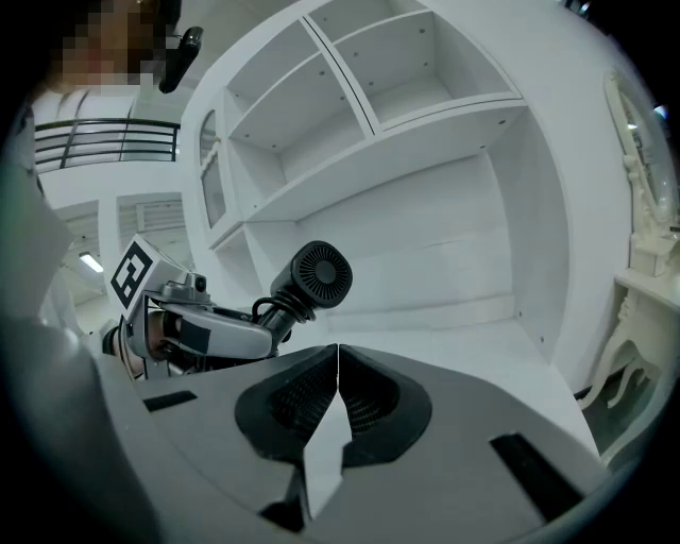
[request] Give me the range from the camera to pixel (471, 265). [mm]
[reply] Roughly 395 mm from the viewpoint.
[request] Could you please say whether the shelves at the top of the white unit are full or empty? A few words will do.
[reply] They look empty.
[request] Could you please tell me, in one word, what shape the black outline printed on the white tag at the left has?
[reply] Square
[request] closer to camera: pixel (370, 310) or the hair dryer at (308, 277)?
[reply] The nearer one is the hair dryer at (308, 277).
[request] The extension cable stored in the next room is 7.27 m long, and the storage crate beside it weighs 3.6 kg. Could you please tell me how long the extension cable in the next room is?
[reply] The extension cable is 7.27 m long.
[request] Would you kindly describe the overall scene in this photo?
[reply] A wide, rounded view shows a gripper in the foreground and another hand-held gripper on the left holding a black hair dryer. Behind them is a white shelving unit, with ornate white furniture on the right and a dark railing in the upper left. Part of a person with a blurred face is visible at the top left.
